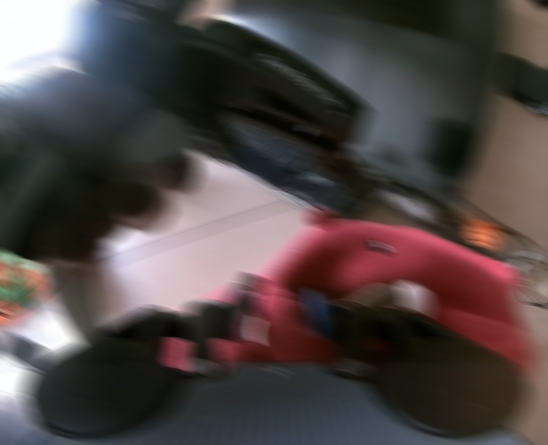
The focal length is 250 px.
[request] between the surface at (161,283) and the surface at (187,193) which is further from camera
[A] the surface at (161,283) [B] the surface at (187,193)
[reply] B
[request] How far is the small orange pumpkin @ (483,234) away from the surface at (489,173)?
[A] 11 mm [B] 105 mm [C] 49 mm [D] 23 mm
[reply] B
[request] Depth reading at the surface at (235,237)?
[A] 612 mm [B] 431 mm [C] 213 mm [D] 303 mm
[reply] D
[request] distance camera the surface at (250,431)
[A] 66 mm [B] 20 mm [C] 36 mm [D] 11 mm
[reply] C
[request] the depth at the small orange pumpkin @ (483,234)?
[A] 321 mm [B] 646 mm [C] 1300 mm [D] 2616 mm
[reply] A
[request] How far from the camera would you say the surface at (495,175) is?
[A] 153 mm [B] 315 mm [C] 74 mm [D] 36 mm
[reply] B
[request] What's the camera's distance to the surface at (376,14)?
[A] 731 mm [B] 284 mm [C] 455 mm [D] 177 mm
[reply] B
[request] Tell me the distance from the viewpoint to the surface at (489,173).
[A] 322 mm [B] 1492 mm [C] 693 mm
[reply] A
